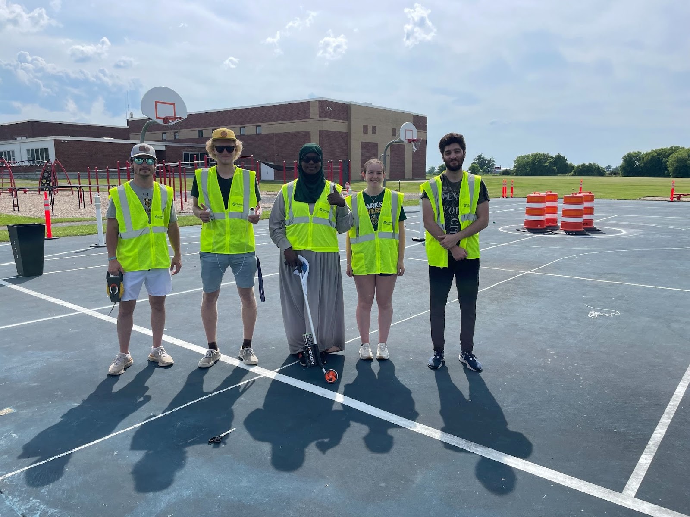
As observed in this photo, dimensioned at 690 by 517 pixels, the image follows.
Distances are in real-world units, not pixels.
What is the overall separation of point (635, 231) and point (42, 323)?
1569cm

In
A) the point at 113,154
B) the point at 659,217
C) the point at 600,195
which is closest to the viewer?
the point at 659,217

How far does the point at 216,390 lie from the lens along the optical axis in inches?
179

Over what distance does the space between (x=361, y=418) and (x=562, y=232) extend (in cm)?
1310

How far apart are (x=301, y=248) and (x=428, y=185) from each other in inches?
54.1

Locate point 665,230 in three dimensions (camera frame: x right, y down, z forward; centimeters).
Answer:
(989, -87, 1628)

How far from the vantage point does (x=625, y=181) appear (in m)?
67.9

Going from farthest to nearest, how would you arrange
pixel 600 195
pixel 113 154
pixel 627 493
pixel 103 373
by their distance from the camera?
pixel 113 154 → pixel 600 195 → pixel 103 373 → pixel 627 493

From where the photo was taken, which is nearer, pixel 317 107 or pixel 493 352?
pixel 493 352

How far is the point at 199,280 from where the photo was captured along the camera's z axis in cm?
891

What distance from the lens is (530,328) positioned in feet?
20.5

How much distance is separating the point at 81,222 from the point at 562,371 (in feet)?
57.5

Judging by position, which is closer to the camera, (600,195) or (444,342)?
(444,342)

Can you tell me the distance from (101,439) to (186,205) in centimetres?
2379

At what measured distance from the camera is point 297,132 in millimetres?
57344

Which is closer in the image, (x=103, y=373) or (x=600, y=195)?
(x=103, y=373)

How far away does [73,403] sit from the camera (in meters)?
4.30

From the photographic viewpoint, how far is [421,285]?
8.66 metres

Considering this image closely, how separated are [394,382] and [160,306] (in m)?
2.36

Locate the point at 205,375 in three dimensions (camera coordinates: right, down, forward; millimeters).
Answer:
(-1288, 1081, 4867)

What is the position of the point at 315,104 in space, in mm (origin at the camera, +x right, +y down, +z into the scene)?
(-3072, -16270, 55625)

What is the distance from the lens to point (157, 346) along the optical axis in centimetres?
520

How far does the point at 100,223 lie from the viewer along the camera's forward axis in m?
12.7
